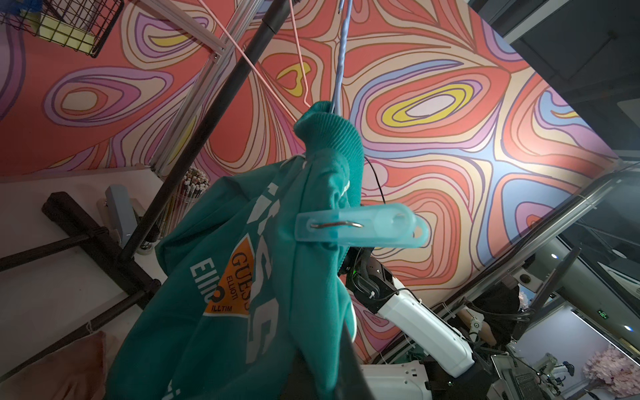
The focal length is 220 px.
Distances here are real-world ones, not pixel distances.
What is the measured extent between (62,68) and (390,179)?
780 millimetres

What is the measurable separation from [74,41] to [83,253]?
384 mm

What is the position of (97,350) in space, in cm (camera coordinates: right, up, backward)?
(-27.6, -17.8, -27.5)

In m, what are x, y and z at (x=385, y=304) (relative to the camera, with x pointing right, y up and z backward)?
(0.114, -0.177, -0.395)

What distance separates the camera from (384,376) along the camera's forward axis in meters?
0.440

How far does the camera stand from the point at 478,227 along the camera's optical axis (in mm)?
659

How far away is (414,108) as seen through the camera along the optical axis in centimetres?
62.7

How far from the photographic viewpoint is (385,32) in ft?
1.998

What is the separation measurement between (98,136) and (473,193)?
1031mm

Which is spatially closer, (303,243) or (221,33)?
(303,243)

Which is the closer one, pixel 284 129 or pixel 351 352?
pixel 351 352

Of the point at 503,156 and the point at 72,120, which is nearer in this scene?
the point at 72,120

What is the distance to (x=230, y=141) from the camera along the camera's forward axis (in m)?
0.752

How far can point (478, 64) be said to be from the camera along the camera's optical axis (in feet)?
1.910

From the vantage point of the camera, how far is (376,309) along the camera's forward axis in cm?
39.8

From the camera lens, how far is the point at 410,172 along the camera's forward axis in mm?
661

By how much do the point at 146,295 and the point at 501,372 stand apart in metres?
0.789
